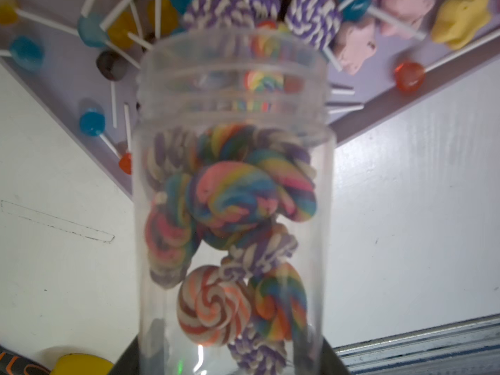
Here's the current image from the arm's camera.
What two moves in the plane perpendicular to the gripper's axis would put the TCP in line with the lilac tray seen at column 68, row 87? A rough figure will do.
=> left by 10 cm, then up by 8 cm
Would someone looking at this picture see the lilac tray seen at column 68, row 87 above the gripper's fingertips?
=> yes
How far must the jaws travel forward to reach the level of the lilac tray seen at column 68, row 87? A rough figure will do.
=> 9 cm
